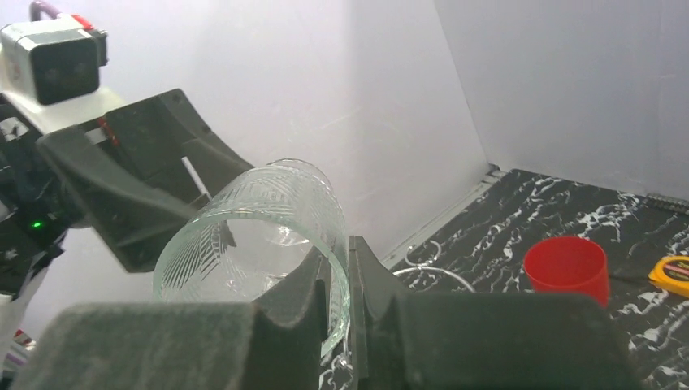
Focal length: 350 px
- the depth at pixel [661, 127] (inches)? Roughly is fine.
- 21in.
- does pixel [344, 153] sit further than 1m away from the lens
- No.
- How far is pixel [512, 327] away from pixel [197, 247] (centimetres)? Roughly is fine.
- 13cm.
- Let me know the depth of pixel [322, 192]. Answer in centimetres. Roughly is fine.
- 16cm.
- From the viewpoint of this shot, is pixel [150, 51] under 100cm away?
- Yes.
